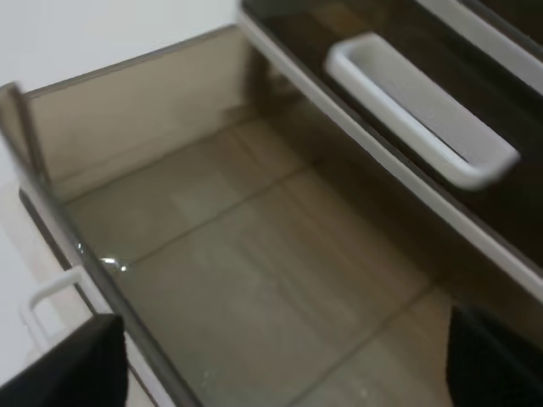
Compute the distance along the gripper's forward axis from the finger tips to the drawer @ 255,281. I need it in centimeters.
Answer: Looks like 20.9 centimeters.
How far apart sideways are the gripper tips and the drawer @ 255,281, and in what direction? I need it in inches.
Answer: It's 0.5 inches left.
